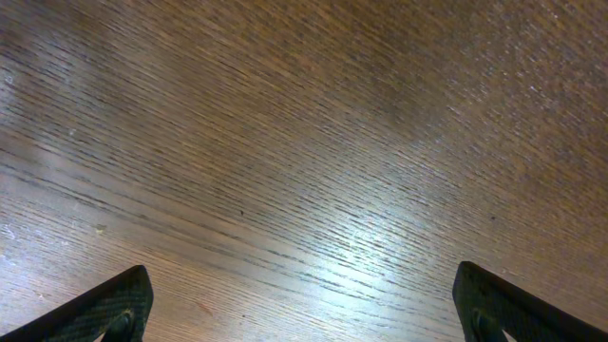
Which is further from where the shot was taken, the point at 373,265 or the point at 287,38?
the point at 373,265

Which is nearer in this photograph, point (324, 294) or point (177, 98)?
point (177, 98)

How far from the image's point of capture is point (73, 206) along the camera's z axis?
0.130 meters

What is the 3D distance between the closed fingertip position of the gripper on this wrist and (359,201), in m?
0.045

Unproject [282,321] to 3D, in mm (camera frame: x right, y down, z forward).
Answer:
(-12, 81, 166)

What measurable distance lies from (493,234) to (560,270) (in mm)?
44

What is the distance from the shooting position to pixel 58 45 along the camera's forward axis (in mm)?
99

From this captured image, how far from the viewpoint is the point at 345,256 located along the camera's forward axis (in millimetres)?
142

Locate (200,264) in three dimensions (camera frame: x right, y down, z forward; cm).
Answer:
(-4.9, 4.4, 14.6)

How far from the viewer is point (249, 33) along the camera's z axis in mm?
96

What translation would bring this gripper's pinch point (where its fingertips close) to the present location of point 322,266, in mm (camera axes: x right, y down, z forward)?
(9, 11, 50)

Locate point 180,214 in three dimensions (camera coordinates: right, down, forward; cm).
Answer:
(-5.3, 1.8, 13.1)

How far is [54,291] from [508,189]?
0.221 metres

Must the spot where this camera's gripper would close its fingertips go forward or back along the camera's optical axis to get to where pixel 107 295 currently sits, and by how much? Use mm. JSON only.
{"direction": "back", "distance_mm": 21}

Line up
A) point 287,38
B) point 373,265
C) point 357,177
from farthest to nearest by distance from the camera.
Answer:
point 373,265 > point 357,177 > point 287,38

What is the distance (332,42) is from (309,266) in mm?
98

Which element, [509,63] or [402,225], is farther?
[402,225]

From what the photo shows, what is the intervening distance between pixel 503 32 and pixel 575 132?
0.049 meters

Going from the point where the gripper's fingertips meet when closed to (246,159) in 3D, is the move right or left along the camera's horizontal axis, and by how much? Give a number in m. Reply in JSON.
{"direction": "left", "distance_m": 0.021}

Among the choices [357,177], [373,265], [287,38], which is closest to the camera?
[287,38]

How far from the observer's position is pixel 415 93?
0.105m

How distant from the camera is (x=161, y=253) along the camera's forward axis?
143mm

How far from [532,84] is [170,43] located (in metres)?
0.120

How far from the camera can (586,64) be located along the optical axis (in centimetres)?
10.0

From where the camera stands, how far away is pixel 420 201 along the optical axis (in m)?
0.126

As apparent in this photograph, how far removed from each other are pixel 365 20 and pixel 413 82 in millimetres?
26

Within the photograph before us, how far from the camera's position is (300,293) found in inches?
6.08
